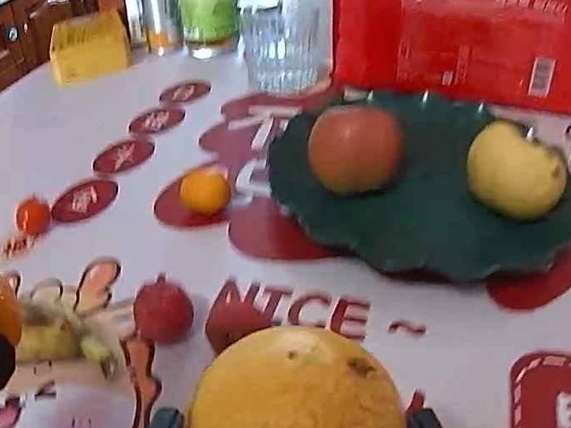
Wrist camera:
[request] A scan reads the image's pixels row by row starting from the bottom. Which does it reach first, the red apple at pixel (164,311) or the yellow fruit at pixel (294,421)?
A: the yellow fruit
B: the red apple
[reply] A: the yellow fruit
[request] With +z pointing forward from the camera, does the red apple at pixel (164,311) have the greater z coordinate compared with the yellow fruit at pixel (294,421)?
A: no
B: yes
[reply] B: yes
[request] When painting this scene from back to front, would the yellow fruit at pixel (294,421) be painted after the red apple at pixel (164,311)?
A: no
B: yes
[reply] B: yes
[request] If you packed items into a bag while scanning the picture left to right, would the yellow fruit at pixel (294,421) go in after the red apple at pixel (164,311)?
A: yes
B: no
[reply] A: yes
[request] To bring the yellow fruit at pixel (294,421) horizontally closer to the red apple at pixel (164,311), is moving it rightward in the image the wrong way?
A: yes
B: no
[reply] A: yes
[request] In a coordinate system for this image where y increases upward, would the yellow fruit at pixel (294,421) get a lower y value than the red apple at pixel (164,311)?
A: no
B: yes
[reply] B: yes
